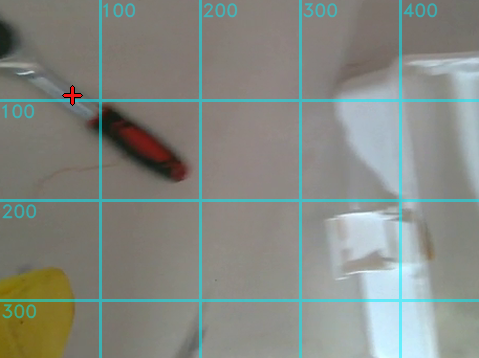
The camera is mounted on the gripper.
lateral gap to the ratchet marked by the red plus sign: 0.118 m to the left
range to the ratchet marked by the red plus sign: 0.238 m
